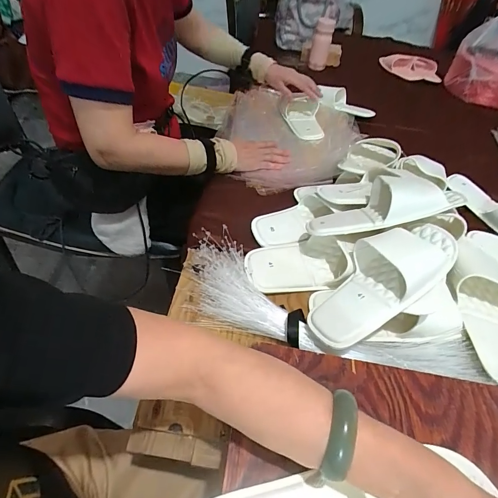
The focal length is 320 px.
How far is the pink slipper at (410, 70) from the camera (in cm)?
140.7
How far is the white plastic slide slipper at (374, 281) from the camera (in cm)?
43.7
